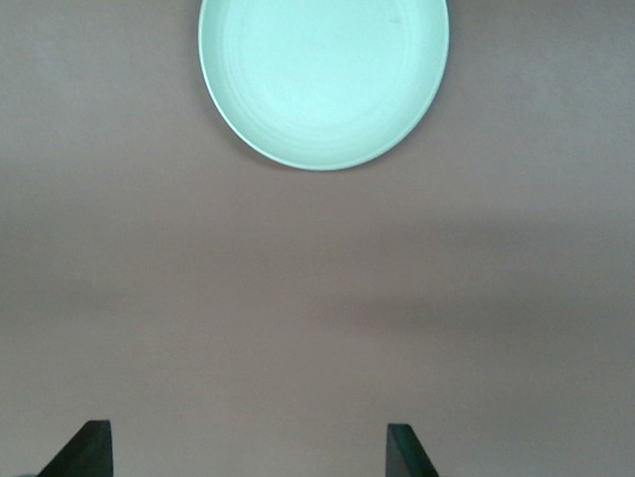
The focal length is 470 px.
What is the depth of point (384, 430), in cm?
55.0
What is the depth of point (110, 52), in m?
0.451
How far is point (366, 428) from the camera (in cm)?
55.0
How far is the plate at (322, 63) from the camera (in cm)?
43.7
